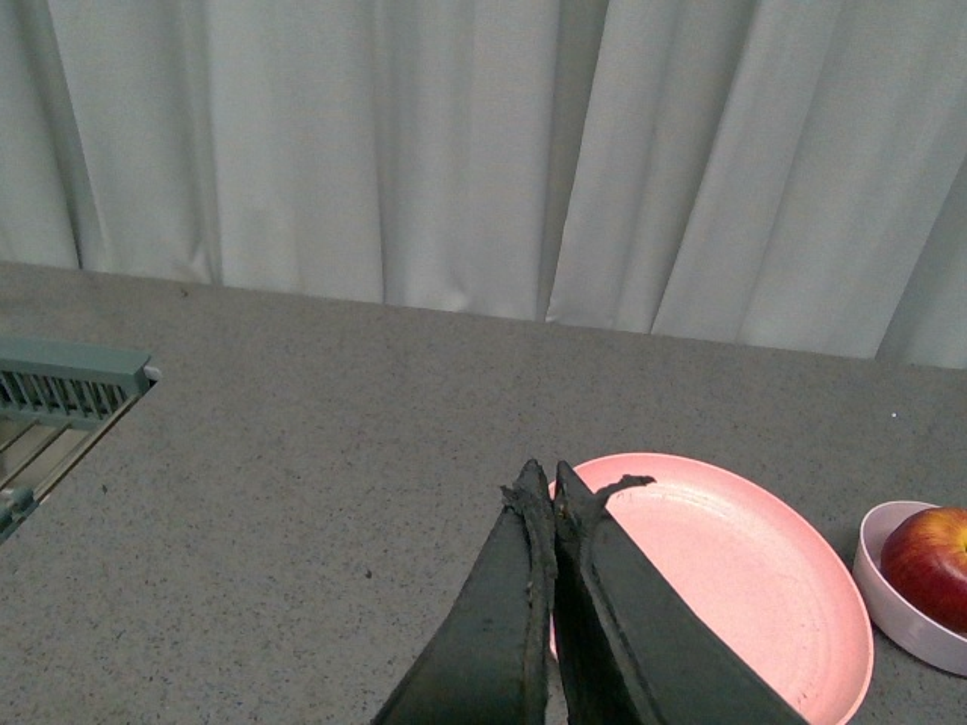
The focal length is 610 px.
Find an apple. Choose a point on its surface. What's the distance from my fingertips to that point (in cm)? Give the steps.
Where the fingertips would meet: pixel (543, 481), depth ≈ 10.2 cm
Apple: pixel (925, 555), depth ≈ 38.3 cm
Ahead = object depth - fingertip depth = 38.3 - 10.2 = 28.1 cm
Right of the fingertips ≈ 27.4 cm
Down from the fingertips ≈ 9.9 cm
Straight-line distance = √(ahead² + right² + down²) = √(28.1² + 27.4² + 9.9²) = 40.5 cm
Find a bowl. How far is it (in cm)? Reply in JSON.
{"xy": [928, 641], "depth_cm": 37.3}
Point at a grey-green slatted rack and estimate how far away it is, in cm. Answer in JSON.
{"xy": [65, 391], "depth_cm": 62.5}
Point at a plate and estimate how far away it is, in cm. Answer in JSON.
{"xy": [753, 570], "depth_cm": 43.0}
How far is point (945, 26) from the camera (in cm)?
52.2
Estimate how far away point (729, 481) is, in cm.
47.5
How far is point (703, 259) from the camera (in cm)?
64.9
